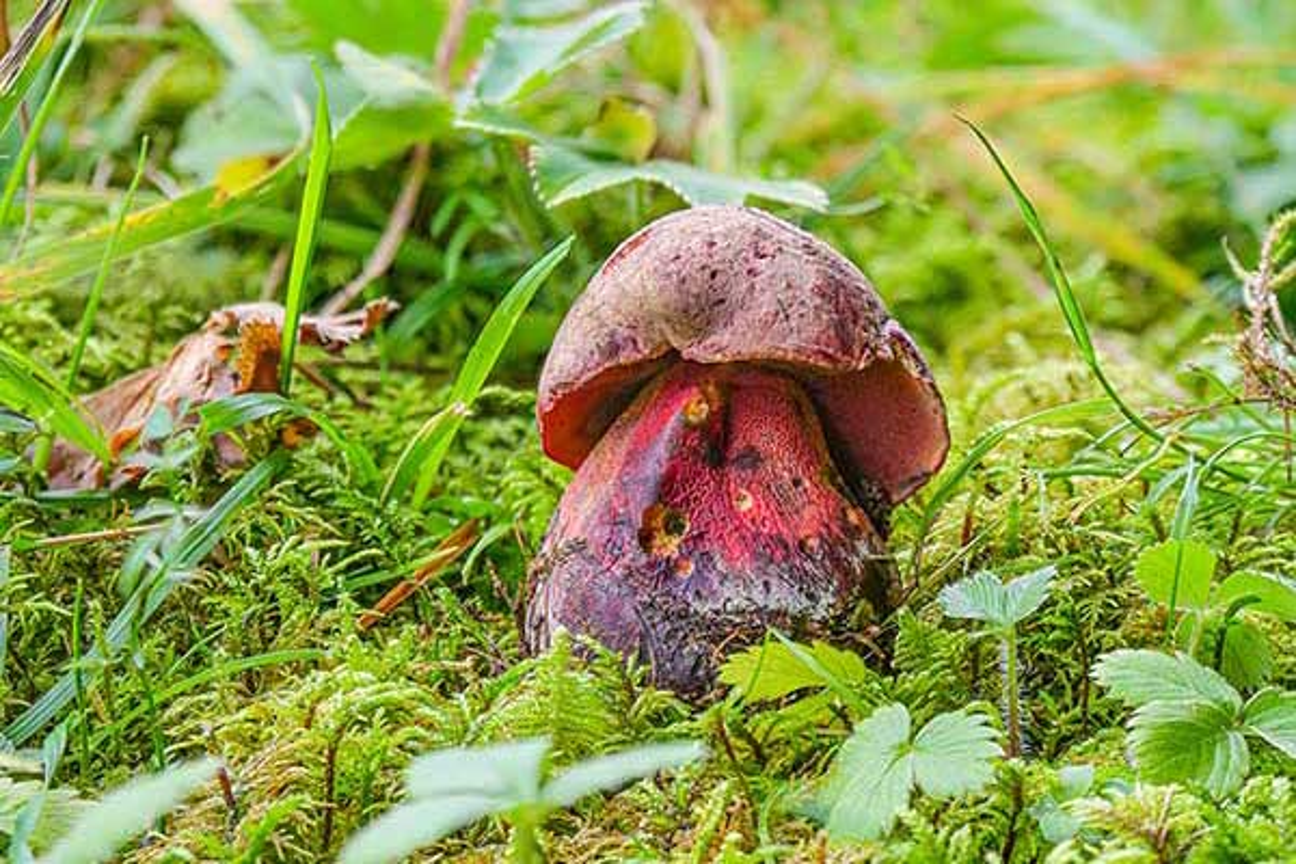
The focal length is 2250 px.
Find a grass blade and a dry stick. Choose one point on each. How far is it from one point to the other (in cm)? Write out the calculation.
Grass blade: pixel (305, 232), depth: about 51.4 cm
Dry stick: pixel (424, 573), depth: about 51.6 cm
Difference in the image plane: about 8.3 cm
Depth difference = 51.6 - 51.4 = 0.2 cm
Straight-line distance = sqrt(difference in the image plane^2 + depth difference^2) = sqrt(8.3^2 + 0.2^2) = 8.3 cm
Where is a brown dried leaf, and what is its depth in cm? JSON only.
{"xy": [201, 383], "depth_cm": 53.7}
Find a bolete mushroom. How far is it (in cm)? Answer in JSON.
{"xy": [726, 446], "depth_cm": 48.5}
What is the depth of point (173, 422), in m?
0.528
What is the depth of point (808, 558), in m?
0.472
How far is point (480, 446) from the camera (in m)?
0.595
